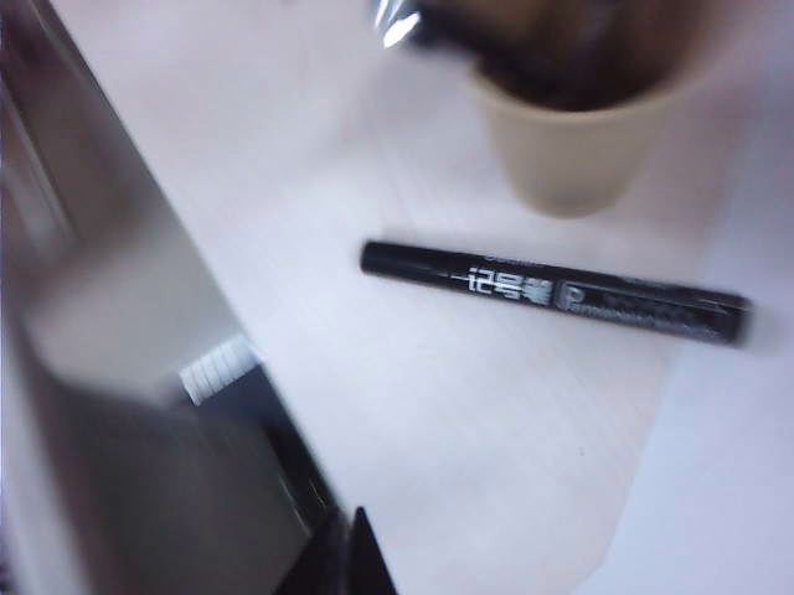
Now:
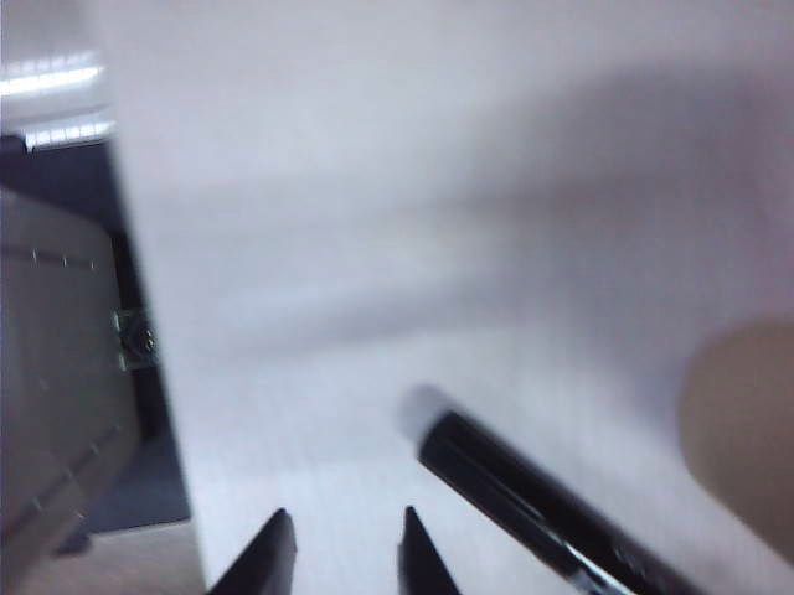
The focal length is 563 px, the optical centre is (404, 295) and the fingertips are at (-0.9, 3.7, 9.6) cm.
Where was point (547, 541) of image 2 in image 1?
[442, 278]
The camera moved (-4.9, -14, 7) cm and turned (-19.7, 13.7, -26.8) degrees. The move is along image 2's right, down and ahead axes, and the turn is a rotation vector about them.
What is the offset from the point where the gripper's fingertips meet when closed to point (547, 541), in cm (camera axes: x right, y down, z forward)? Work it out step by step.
Match in image 1: (442, 278)
Lens distortion: small
With the camera's turn undone = (442, 278) rotated by (19.7, -13.7, 26.8) degrees = (360, 68)
Disparity in y = 68 - 541 = -473 px
Pixels from centre = 68 - 295 = -227 px
Depth = (focal length × move down - pixels from centre × move ahead) / disparity = (563 × (-14) - (-227) × 7) / (-473) = (-7882 - (-1589)) / (-473) = -6293 / (-473) = 13.3 cm
Right of the camera = (x - centre x) × depth / focal length = (547 - 404) × 13.3 / 563 = 3.4 cm
Down from the camera = (y - centre y) × depth / focal length = (541 - 295) × 13.3 / 563 = 5.8 cm
From the fingertips = (right, down, depth) - fingertips = (3.4, 5.8, 13.3) - (-0.9, 3.7, 9.6) = (4.3, 2.1, 3.7) cm
Between the fingers? no
